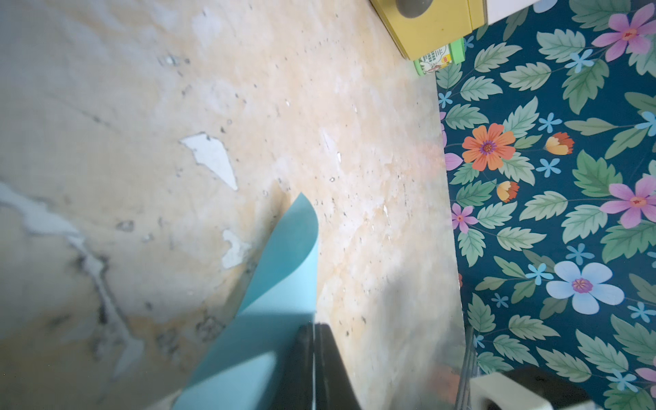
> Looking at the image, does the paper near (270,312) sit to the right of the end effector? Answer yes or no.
No.
